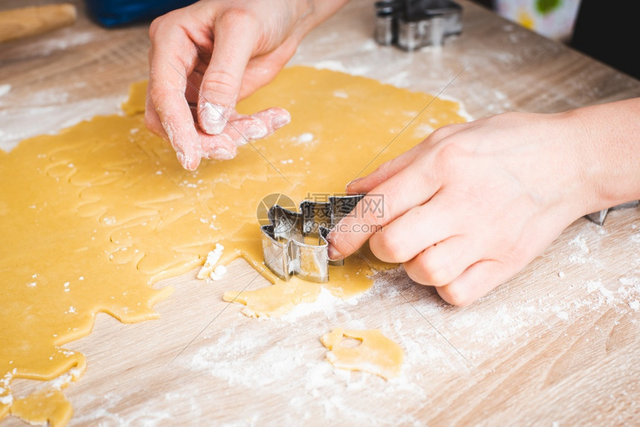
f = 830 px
- real length of the raw dough located at 364,352? Measure in millimeters.
- approx. 38 mm
- Give me the depth of the raw dough located at 364,352. Measure in millimeters.
- approx. 372 mm
